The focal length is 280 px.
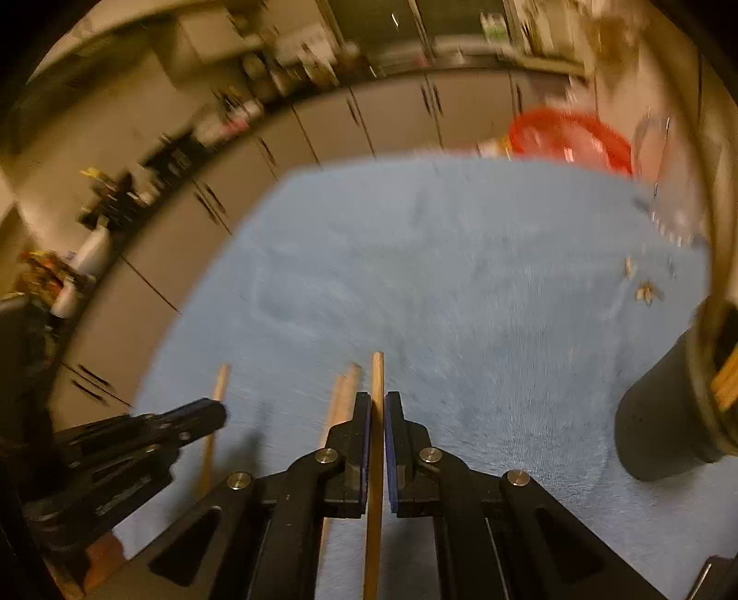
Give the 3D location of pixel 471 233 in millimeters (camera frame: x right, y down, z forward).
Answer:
(95, -91, 255)

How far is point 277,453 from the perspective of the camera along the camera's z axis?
0.603ft

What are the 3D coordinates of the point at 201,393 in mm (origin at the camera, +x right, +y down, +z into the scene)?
(-167, 65, 234)

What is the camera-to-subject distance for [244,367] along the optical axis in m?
0.237

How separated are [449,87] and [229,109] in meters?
1.242

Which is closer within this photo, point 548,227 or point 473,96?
point 548,227

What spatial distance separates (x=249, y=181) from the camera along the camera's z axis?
1045mm

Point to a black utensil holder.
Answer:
(664, 416)

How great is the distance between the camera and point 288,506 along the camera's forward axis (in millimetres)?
60

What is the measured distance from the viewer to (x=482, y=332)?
0.196m

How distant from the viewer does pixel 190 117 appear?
1.039m

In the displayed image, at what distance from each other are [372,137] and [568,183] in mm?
1257

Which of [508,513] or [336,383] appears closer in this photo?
[508,513]

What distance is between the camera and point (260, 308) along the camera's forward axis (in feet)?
0.899

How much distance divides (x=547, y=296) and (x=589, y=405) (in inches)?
3.66

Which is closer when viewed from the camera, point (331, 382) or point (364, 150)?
point (331, 382)

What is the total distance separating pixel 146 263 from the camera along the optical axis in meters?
0.703

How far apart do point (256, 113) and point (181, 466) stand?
1.538m
